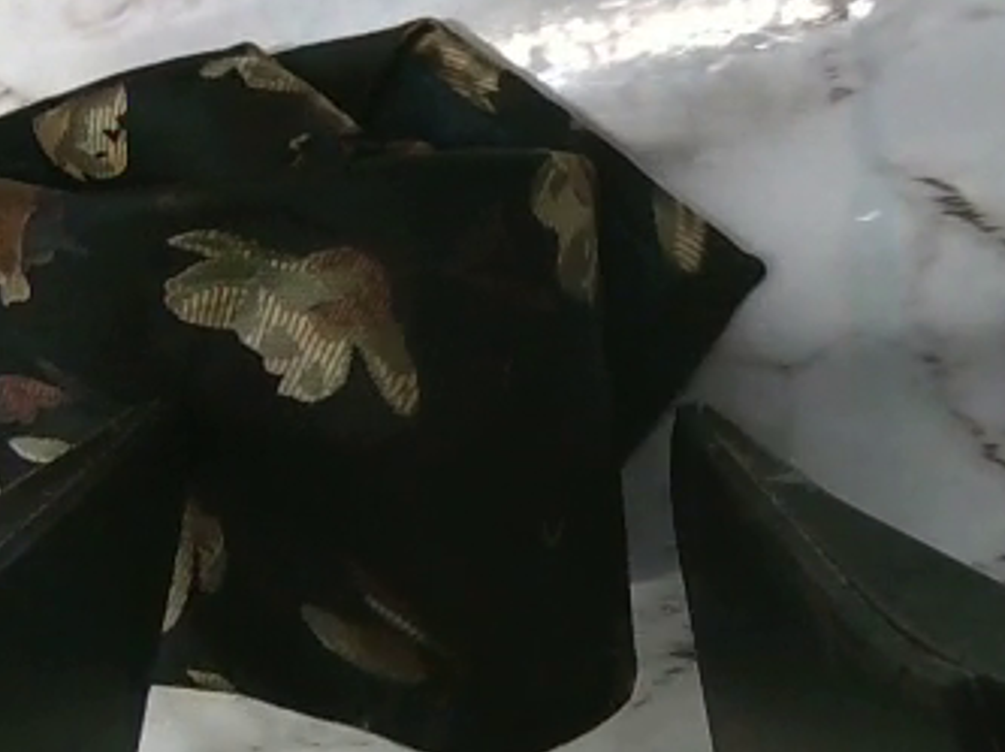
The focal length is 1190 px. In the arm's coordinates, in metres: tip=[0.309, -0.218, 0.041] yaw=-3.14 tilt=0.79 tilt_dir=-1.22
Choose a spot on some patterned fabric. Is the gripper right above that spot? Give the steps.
Patterned fabric: at (421, 306)
Spot straight below the gripper: (422, 438)
Gap right in the picture ≈ 0.005 m
Gap up in the picture ≈ 0.019 m
Picture right, in the arm's axes = (cos(yaw), sin(yaw)) = (cos(-3.14), sin(-3.14)) = (-1.000, -0.002)
Picture up, in the arm's axes = (-sin(yaw), cos(yaw)) = (0.002, -1.000)
Move = gap right * picture right + gap up * picture up = 0.005 * (-1.000, -0.002) + 0.019 * (0.002, -1.000) = (-0.005, -0.019) m
Goal = tip + move = (0.309, -0.218) + (-0.005, -0.019) = (0.304, -0.237) m
Length of the move = sqrt((-0.005)^2 + (-0.019)^2) = 0.01965 m
Lined up (within 0.02 m)? 0.01965 < 0.02, so yes
